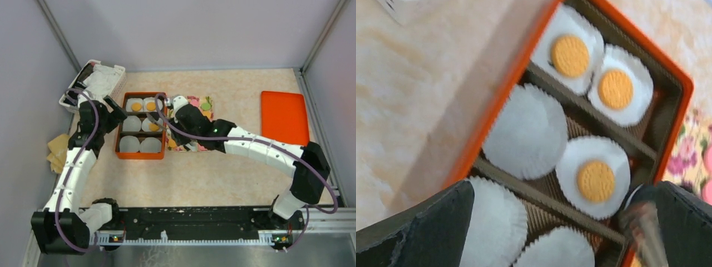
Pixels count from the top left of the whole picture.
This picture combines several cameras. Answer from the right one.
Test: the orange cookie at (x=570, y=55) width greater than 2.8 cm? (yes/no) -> Yes.
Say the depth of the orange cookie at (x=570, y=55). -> 36.8 cm.
